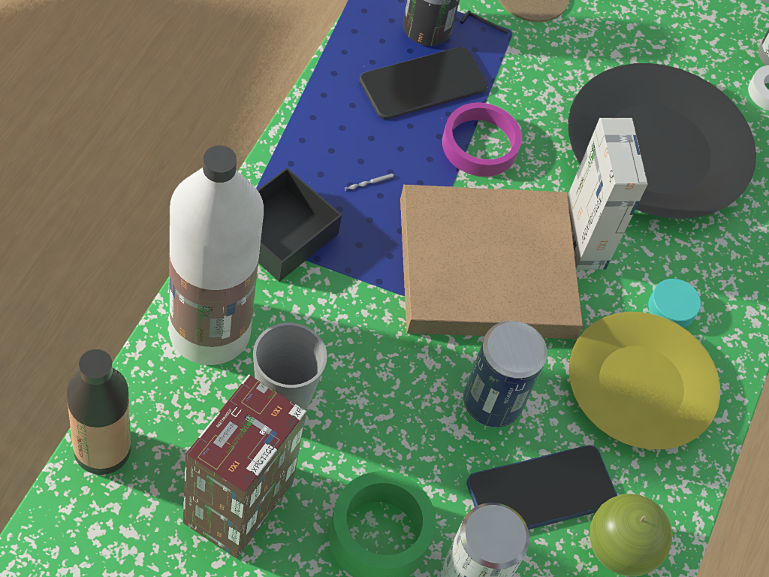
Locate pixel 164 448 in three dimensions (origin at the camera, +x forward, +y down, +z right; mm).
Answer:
(1510, 163, -226)

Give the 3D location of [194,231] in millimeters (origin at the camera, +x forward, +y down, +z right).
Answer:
(1364, -52, -175)

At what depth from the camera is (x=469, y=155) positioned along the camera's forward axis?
5.659 ft

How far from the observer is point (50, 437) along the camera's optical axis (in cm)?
235.2

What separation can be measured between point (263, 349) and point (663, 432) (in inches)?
17.45

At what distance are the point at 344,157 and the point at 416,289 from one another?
21.1 cm

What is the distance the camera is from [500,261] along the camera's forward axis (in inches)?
64.77

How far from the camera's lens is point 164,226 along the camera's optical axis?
8.479 ft

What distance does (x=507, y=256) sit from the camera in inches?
64.94

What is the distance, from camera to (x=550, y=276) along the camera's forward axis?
1644 millimetres

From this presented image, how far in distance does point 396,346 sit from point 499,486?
194 millimetres

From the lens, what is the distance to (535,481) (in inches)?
60.47

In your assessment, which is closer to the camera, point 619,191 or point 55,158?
point 619,191

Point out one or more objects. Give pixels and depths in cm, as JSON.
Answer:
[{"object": "can", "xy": [487, 543], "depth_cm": 137.1}]

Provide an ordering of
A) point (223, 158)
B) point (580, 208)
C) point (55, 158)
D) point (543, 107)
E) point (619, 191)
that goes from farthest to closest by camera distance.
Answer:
point (55, 158), point (543, 107), point (580, 208), point (619, 191), point (223, 158)

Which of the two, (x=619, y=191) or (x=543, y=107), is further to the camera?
(x=543, y=107)

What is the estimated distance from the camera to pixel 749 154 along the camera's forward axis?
1.783 metres

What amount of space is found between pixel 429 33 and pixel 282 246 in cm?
35.1
